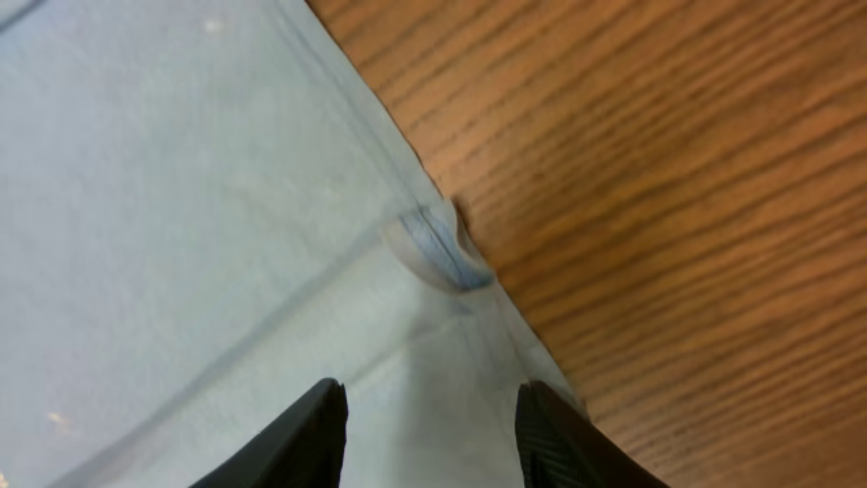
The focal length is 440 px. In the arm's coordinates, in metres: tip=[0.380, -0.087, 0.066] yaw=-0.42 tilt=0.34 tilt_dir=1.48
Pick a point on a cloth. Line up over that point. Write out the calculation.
Cloth: at (209, 163)
Spot straight below the gripper: (452, 314)
Error right in the picture ~ -0.099 m
Error up in the picture ~ 0.058 m
Picture right, in the arm's axes = (cos(yaw), sin(yaw)) = (cos(-0.42), sin(-0.42)) = (0.913, -0.408)
Picture up, in the arm's axes = (-sin(yaw), cos(yaw)) = (0.408, 0.913)
Move = error right * picture right + error up * picture up = -0.099 * (0.913, -0.408) + 0.058 * (0.408, 0.913) = (-0.067, 0.093) m
Target = tip + move = (0.380, -0.087) + (-0.067, 0.093) = (0.313, 0.006) m
Distance to move = sqrt((-0.067)**2 + 0.093**2) = 0.115 m
Lined up before the move (within 0.02 m)? 0.115 >= 0.02, so no
